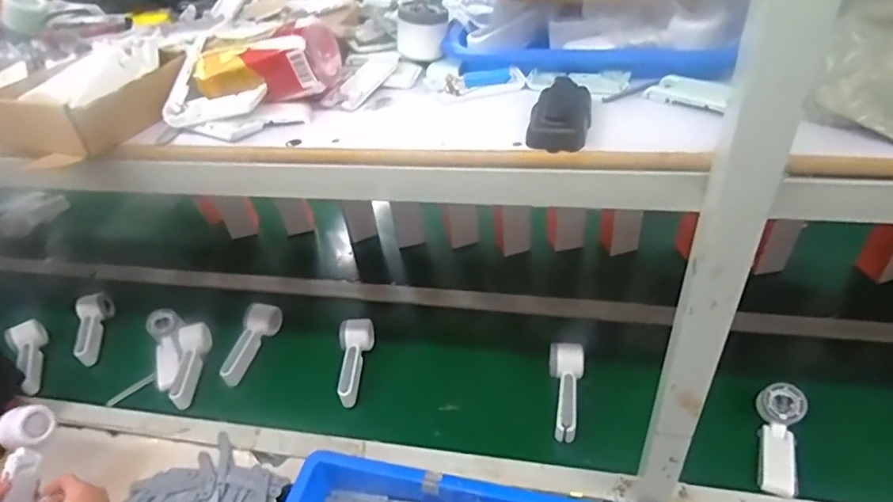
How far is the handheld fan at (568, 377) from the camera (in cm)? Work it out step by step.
Edges: (566, 342), (566, 443)
Physical size: about 16.9 cm
Apparent size = 443 - 342 = 101 px
Focal length: about 550 px
Distance = focal length * physical size / apparent size = 550 * 16.9 / 101 = 92.0 cm
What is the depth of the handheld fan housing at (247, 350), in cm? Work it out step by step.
Edges: (269, 304), (232, 387)
Physical size: about 17.4 cm
Apparent size = sqrt((269 - 232)^2 + (387 - 304)^2) = 91 px
Distance = focal length * physical size / apparent size = 550 * 17.4 / 91 = 105.2 cm
